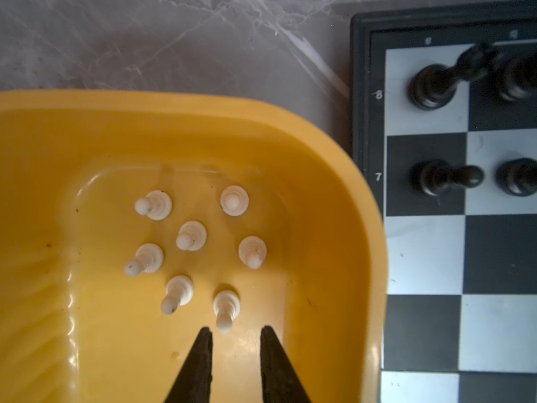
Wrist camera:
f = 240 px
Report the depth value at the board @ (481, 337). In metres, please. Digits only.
0.112
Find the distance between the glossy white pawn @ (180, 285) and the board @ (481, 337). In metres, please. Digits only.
0.151
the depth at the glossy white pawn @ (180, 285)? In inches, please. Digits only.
5.2
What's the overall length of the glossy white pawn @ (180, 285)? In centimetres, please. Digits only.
2.1
